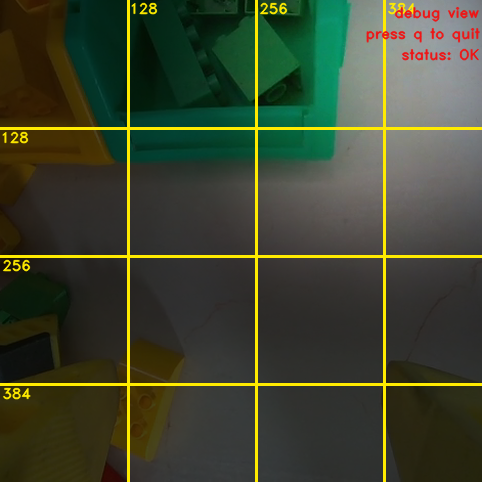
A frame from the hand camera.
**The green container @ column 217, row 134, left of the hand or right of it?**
left

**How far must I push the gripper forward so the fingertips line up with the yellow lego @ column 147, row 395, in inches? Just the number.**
3

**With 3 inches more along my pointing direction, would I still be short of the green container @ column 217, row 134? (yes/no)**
Yes.

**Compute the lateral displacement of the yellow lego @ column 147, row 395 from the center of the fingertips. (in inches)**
2 to the left

